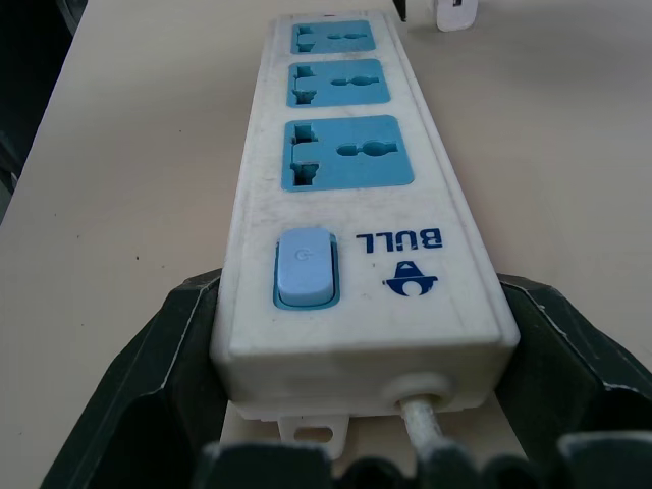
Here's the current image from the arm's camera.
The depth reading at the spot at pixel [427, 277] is 0.076 m.
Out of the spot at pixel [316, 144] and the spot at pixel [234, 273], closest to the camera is the spot at pixel [234, 273].
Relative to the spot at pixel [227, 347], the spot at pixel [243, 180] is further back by 0.032 m.
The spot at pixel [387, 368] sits 0.071 m from the camera.
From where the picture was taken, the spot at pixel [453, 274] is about 0.076 m away.
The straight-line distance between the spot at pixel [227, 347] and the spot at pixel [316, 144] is 0.061 m.
